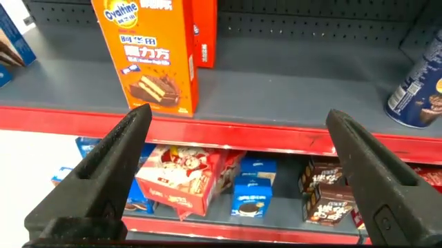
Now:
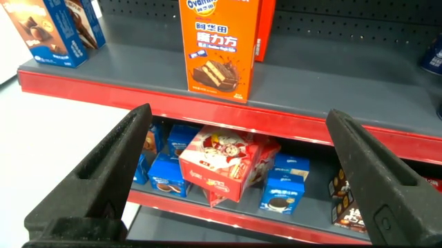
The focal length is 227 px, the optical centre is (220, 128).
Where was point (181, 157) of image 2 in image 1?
[137, 176]
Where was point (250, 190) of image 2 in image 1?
[220, 197]
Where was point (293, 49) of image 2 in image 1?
[245, 51]
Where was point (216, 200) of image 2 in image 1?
[185, 213]
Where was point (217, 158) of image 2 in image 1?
[177, 172]
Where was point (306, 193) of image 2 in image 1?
[276, 194]
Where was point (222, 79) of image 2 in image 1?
[162, 94]
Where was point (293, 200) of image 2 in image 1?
[262, 204]
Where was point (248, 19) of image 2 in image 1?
[176, 29]
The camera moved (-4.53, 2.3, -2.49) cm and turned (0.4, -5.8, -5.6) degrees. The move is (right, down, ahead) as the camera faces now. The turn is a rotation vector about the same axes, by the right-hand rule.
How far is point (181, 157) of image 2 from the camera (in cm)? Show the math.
Same point in image 1: (137, 176)
Lens distortion: small
Without the rotation = (137, 176) rotated by (-0.4, 5.8, 5.6) degrees = (158, 169)
Shift in x = 158 - 181 = -23 px
Pixels from centre = 158 - 220 = -62 px
Depth = (focal length * move right - pixels from centre * move ahead) / shift = (227 * (-4.53) - (-62) * (-2.49)) / (-23) = (-1028.31 - 154.38) / (-23) = -1182.69 / (-23) = 51.4 cm
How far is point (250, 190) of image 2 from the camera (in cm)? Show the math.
Same point in image 1: (220, 197)
Lens distortion: small
Without the rotation = (220, 197) rotated by (-0.4, 5.8, 5.6) degrees = (236, 200)
Shift in x = 236 - 250 = -14 px
Pixels from centre = 236 - 220 = 16 px
Depth = (focal length * move right - pixels from centre * move ahead) / shift = (227 * (-4.53) - 16 * (-2.49)) / (-14) = (-1028.31 - (-39.84)) / (-14) = -988.47 / (-14) = 70.6 cm
